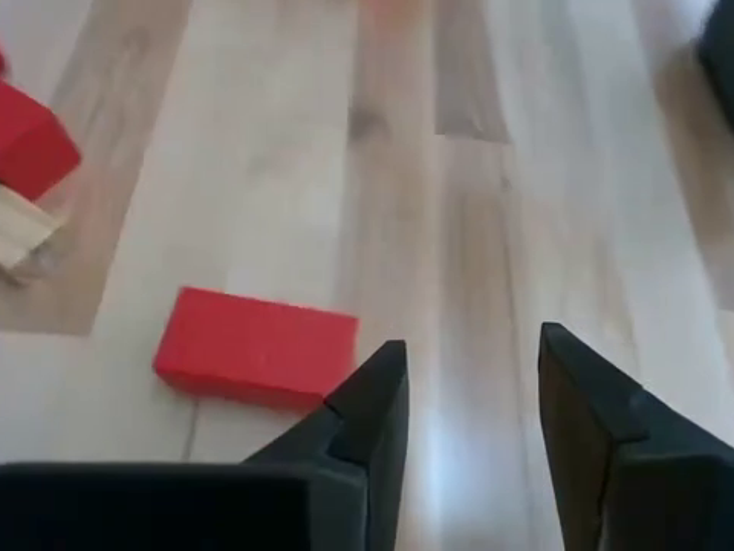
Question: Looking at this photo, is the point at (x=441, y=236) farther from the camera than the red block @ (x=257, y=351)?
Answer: Yes

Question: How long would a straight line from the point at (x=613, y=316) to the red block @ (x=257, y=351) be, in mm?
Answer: It comes to 152 mm.

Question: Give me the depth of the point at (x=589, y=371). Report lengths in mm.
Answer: 80 mm from the camera.

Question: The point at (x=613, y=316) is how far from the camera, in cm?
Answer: The depth is 21 cm.

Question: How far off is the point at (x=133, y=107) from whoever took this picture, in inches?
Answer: Roughly 9 in from the viewpoint.

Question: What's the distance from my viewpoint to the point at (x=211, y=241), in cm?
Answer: That's 21 cm.

